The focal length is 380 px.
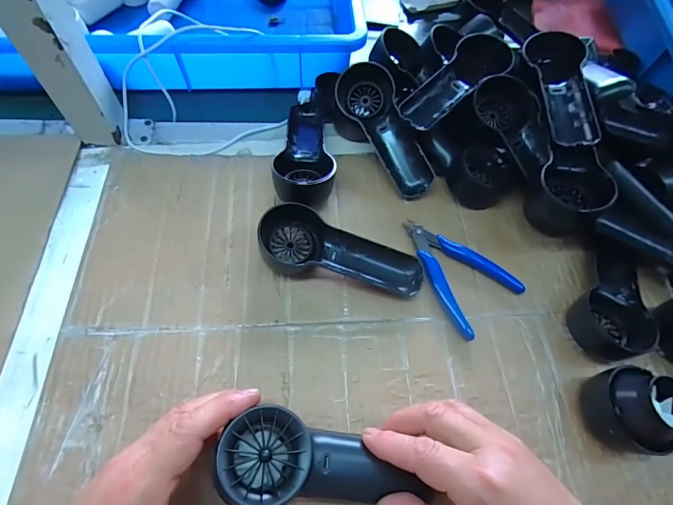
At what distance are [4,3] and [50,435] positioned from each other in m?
0.327

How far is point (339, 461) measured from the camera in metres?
0.250

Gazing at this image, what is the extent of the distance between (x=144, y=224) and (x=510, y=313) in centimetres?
35.4

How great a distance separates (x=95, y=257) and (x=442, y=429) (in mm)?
327

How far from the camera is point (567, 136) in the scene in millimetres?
369

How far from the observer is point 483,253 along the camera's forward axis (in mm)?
380

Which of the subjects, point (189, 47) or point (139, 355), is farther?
point (189, 47)

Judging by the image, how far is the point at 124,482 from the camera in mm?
206

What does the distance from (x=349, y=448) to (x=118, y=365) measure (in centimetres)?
19.5

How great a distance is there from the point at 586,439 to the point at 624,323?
0.106m

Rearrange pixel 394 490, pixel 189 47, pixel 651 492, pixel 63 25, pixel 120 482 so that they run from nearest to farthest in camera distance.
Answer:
pixel 120 482 < pixel 394 490 < pixel 651 492 < pixel 63 25 < pixel 189 47

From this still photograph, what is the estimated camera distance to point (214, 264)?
0.357 m

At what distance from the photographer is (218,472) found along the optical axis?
22.0 centimetres

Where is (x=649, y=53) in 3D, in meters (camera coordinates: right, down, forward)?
(0.404, -0.257, 0.496)

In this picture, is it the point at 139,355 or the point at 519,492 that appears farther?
the point at 139,355

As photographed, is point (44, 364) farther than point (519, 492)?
Yes

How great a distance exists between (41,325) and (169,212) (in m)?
0.141

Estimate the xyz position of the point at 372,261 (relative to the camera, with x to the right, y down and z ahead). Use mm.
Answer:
(33, 8, 357)

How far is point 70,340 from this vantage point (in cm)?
31.6

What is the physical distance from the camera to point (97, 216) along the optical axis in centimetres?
37.3

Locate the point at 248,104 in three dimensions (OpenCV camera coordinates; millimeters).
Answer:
(-120, -202, 524)

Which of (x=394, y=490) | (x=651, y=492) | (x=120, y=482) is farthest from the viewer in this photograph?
(x=651, y=492)

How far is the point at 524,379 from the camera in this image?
32.5cm
